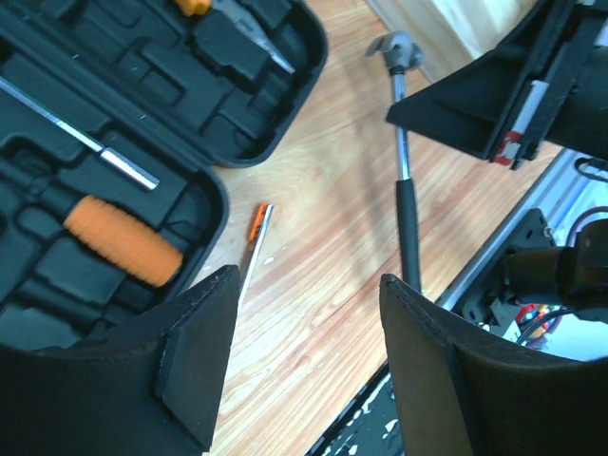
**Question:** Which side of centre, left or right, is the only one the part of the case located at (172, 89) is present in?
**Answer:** left

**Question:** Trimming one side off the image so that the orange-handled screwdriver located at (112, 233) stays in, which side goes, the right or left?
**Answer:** right

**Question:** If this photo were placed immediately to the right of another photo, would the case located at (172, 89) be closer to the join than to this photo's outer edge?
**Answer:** yes

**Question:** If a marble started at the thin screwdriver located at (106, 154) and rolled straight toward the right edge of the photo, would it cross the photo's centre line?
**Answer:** yes

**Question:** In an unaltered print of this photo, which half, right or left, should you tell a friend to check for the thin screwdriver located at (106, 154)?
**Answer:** left

